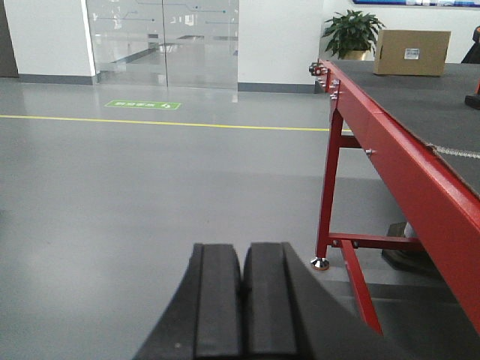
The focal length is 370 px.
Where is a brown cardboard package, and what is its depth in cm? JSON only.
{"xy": [406, 52], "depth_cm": 138.5}
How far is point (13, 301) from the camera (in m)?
1.334
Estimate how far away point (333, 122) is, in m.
1.389
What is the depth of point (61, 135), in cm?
291.5
